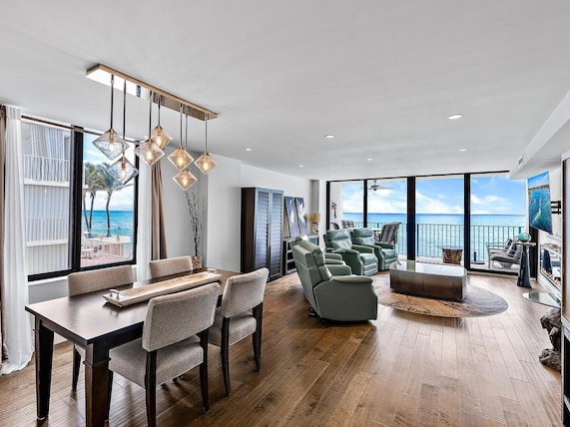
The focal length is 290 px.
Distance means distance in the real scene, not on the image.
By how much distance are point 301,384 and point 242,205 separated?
376 cm

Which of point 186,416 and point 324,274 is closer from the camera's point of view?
point 186,416

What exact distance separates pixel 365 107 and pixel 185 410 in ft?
9.55

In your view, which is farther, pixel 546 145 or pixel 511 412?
pixel 546 145

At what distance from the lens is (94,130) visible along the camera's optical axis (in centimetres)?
366

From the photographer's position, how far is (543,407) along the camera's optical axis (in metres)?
2.11

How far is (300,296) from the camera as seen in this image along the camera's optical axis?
16.1 feet

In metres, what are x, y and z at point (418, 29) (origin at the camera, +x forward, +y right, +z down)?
(1.52, 0.72, -0.98)

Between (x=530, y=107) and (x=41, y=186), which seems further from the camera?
(x=41, y=186)

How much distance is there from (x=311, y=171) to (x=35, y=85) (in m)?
5.15

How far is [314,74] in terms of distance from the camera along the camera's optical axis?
6.75 feet

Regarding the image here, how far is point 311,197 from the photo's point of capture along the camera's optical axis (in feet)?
28.5

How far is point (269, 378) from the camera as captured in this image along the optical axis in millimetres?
2512

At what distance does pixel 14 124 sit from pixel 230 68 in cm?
243

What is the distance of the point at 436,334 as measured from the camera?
3.38 m

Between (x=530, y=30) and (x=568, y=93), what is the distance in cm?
119

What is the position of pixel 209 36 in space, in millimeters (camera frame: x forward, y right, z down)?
(1627, -427, -999)

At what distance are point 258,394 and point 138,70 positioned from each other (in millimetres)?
2590

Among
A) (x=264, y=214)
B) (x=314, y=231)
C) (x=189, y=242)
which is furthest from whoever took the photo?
(x=314, y=231)

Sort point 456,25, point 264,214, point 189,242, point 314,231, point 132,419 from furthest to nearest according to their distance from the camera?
point 314,231
point 264,214
point 189,242
point 132,419
point 456,25

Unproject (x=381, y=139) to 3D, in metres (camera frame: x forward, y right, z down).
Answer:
(3.79, 1.29, -0.99)

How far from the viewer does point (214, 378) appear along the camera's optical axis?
2.52m

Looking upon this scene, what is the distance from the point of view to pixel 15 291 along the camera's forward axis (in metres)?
2.84
